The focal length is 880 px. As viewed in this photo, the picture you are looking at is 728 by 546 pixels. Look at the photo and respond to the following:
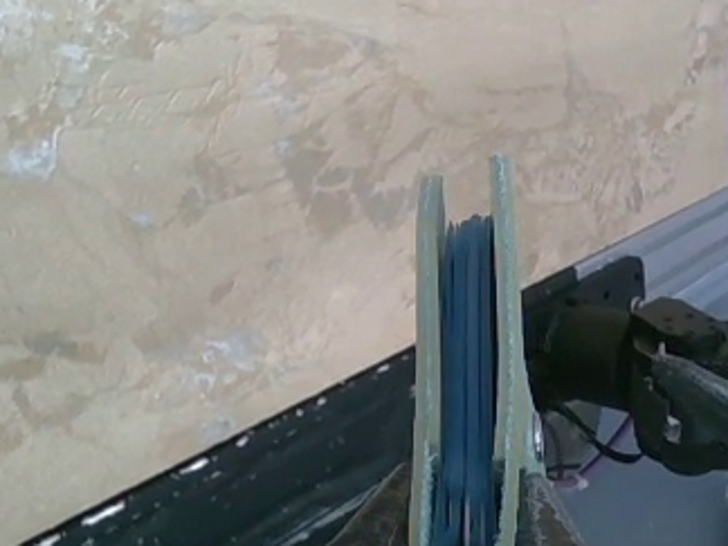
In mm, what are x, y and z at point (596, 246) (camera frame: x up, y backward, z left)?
(19, -595, -161)

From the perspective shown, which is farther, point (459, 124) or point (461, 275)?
point (459, 124)

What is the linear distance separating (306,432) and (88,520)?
0.361ft

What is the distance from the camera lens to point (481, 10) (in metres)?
0.49

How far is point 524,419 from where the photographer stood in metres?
0.12

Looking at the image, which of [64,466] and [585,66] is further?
[585,66]

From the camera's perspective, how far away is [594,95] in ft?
1.88

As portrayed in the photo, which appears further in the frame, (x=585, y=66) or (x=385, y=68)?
(x=585, y=66)

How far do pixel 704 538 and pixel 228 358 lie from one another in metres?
0.55

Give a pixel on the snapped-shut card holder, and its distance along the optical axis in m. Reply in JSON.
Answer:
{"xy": [468, 394], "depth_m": 0.117}

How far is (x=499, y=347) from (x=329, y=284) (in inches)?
12.92

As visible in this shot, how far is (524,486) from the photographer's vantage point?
0.12m

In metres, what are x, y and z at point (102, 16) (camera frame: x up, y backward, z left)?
(0.096, -0.357, 0.096)

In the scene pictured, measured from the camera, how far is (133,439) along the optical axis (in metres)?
0.39

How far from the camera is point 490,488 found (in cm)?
11.1

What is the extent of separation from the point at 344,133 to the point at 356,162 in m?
0.02

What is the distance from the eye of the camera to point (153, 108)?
375 millimetres

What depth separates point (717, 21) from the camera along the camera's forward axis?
2.181ft
